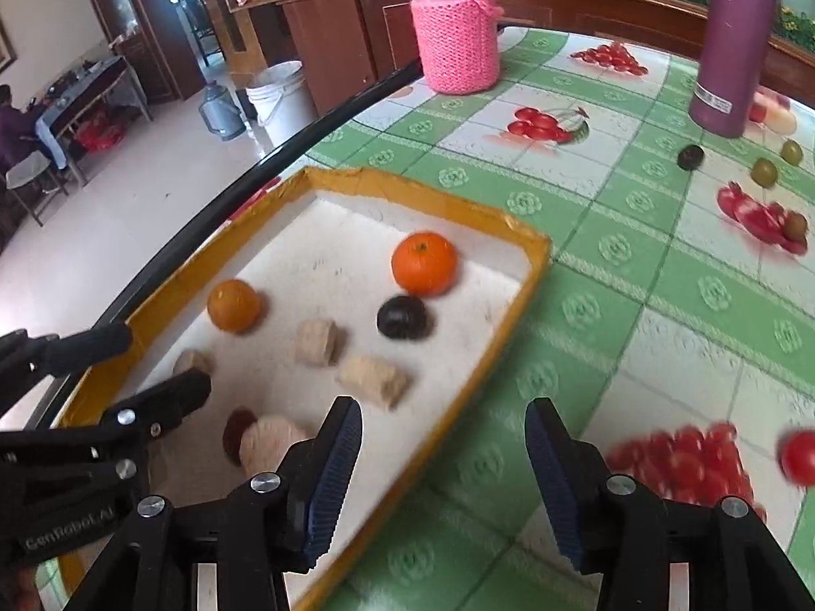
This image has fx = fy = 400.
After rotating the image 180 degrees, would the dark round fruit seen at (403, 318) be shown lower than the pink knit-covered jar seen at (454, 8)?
no
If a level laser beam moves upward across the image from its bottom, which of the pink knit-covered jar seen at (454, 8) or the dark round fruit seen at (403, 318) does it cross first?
the dark round fruit
